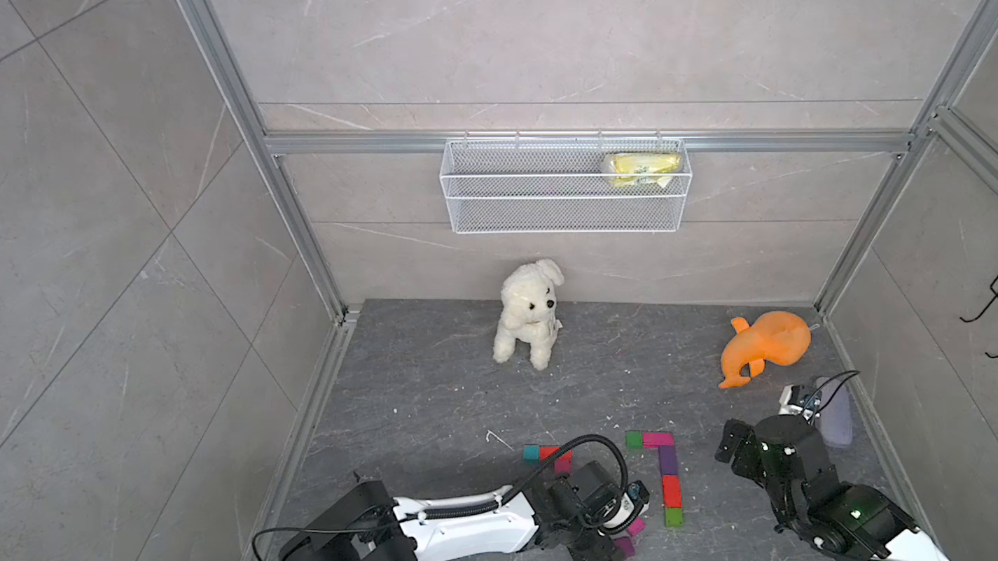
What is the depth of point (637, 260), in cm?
116.7
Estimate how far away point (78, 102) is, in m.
0.601
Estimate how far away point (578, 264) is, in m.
1.165
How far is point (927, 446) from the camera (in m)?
0.951
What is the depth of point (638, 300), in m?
1.255
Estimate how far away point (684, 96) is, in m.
0.888
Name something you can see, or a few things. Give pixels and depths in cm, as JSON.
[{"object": "orange toy watering can", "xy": [778, 338], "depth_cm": 108.2}, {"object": "white wire mesh basket", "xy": [489, 174], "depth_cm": 93.8}, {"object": "yellow packet in basket", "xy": [630, 168], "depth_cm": 86.8}, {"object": "white plush dog", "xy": [529, 304], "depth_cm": 98.7}]
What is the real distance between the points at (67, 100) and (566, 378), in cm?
85.3
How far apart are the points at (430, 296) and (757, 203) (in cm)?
76.4
